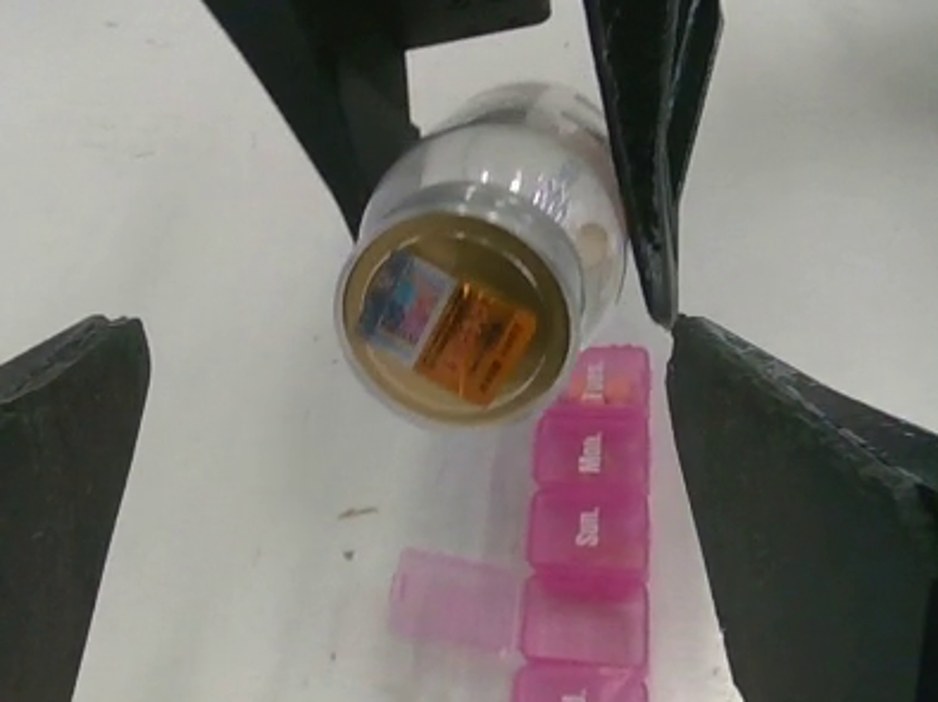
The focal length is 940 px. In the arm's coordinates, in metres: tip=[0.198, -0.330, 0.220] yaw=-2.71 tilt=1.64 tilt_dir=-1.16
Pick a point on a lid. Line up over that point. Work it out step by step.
Lid: at (451, 308)
Going straight down, the gripper lands at: (401, 341)
Error right in the image ~ 0.009 m
Error up in the image ~ 0.003 m
Image right, in the arm's axes = (cos(yaw), sin(yaw)) = (cos(-2.71), sin(-2.71)) = (-0.908, -0.418)
Image up, in the arm's axes = (-sin(yaw), cos(yaw)) = (0.418, -0.908)
Move = error right * image right + error up * image up = 0.009 * (-0.908, -0.418) + 0.003 * (0.418, -0.908) = (-0.007, -0.006) m
Target = tip + move = (0.198, -0.330) + (-0.007, -0.006) = (0.191, -0.336) m
Length of the move = sqrt((-0.007)**2 + (-0.006)**2) = 0.009 m
Lined up to begin with (within 0.02 m)? 0.009 < 0.02, so yes
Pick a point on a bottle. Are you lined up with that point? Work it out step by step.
Bottle: at (486, 265)
Going straight down, the gripper lands at: (401, 341)
Error right in the image ~ 0.016 m
Error up in the image ~ 0.006 m
Image right, in the arm's axes = (cos(yaw), sin(yaw)) = (cos(-2.71), sin(-2.71)) = (-0.908, -0.418)
Image up, in the arm's axes = (-sin(yaw), cos(yaw)) = (0.418, -0.908)
Move = error right * image right + error up * image up = 0.016 * (-0.908, -0.418) + 0.006 * (0.418, -0.908) = (-0.012, -0.012) m
Target = tip + move = (0.198, -0.330) + (-0.012, -0.012) = (0.186, -0.342) m
Length of the move = sqrt((-0.012)**2 + (-0.012)**2) = 0.017 m
Lined up (within 0.02 m)? 0.017 < 0.02, so yes
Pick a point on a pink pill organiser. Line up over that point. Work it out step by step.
Pink pill organiser: at (567, 610)
Going straight down, the gripper lands at: (401, 341)
Error right in the image ~ 0.002 m
Error up in the image ~ 0.023 m, after correcting for the viewing angle (in raw pixels, the point is below the landing spot)
Image right, in the arm's axes = (cos(yaw), sin(yaw)) = (cos(-2.71), sin(-2.71)) = (-0.908, -0.418)
Image up, in the arm's axes = (-sin(yaw), cos(yaw)) = (0.418, -0.908)
Move = error right * image right + error up * image up = 0.002 * (-0.908, -0.418) + 0.023 * (0.418, -0.908) = (0.008, -0.022) m
Target = tip + move = (0.198, -0.330) + (0.008, -0.022) = (0.206, -0.352) m
Length of the move = sqrt(0.008**2 + (-0.022)**2) = 0.023 m
Lined up to begin with (within 0.02 m)? 0.023 >= 0.02, so no
